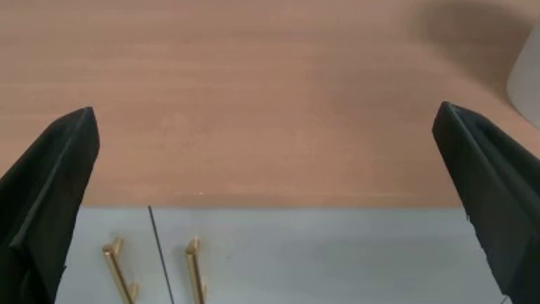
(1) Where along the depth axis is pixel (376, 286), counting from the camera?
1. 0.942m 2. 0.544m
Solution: 2
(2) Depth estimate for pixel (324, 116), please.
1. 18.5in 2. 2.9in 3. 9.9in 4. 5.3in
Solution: 1
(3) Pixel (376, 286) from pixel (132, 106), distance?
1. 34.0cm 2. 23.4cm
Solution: 1
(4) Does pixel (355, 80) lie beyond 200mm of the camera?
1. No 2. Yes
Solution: 2
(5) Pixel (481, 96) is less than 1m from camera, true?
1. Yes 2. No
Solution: 1
